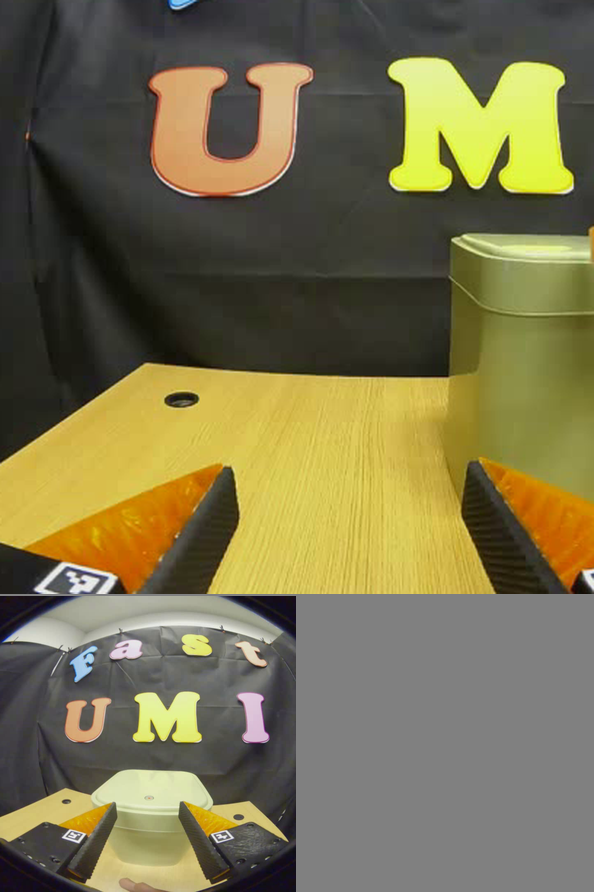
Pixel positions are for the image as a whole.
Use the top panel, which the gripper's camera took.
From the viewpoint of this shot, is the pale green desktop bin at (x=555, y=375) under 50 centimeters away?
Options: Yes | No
Yes
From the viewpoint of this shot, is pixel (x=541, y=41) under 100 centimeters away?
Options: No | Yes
Yes
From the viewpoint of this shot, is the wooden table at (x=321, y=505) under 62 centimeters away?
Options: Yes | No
Yes
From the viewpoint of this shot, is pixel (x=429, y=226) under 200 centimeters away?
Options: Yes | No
Yes
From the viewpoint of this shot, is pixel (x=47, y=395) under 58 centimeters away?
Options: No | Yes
No
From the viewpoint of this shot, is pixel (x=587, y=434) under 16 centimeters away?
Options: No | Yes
No
